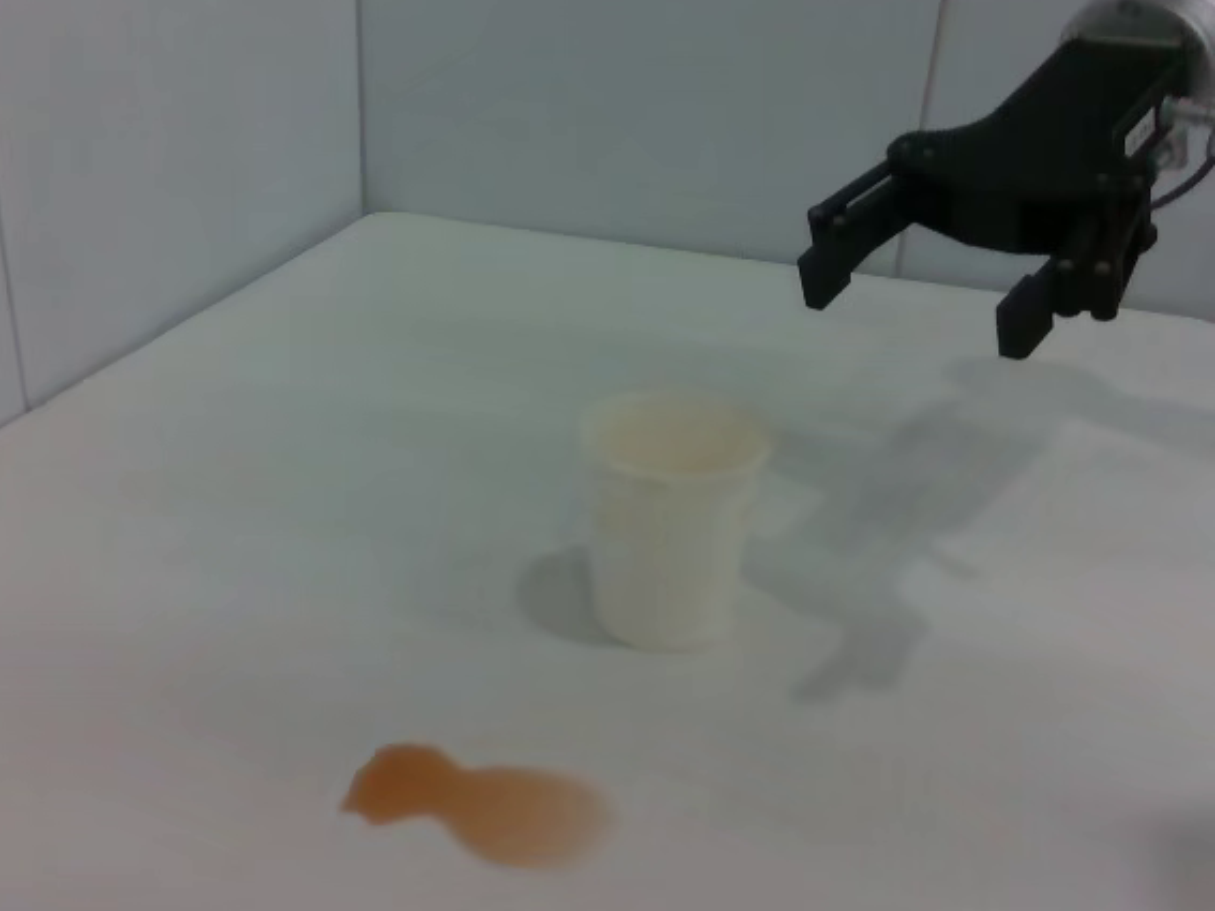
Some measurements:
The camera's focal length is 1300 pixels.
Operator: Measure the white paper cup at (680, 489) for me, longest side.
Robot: I'd put the white paper cup at (680, 489) at 9.8 cm.
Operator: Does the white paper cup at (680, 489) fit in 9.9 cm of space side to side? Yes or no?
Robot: yes
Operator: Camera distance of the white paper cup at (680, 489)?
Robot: Somewhere near 45.2 cm.
